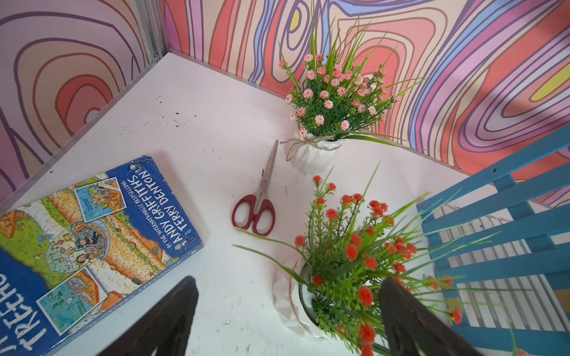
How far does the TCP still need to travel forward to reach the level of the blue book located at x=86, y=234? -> 99 mm.
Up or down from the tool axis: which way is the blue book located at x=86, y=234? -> Down.
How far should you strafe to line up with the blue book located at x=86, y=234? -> Left 211 mm.
